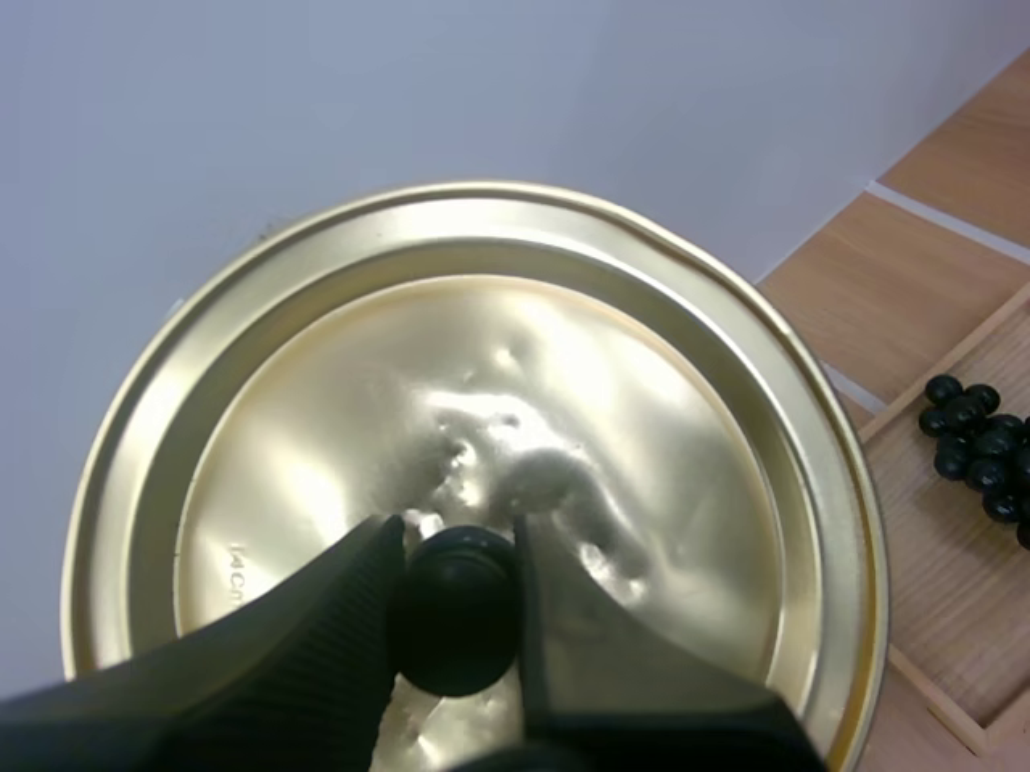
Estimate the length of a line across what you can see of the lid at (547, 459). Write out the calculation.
True size ≈ 16.4 cm
Opposite edges: (112, 407), (874, 499)
Size in pixels = √((874 − 112)² + (499 − 407)²) = 768 px
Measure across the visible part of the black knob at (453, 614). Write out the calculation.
True size ≈ 3.0 cm
Opposite edges: (453, 528), (453, 695)
Size in pixels = 695 − 528 = 167 px
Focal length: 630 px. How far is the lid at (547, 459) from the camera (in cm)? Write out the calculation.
Distance = focal length × true size / size in pixels = 630 × 16.4 / 768 = 13.5 cm
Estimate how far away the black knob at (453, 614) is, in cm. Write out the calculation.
Distance = focal length × true size / size in pixels = 630 × 3.0 / 167 = 11.3 cm
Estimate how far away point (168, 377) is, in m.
0.139
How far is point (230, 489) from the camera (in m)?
0.144
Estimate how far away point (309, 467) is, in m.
0.144
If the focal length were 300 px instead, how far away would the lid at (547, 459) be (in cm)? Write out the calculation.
Distance = focal length × true size / size in pixels = 300 × 16.4 / 768 = 6.4 cm
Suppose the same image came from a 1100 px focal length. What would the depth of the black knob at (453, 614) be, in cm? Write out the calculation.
Distance = focal length × true size / size in pixels = 1100 × 3.0 / 167 = 19.8 cm
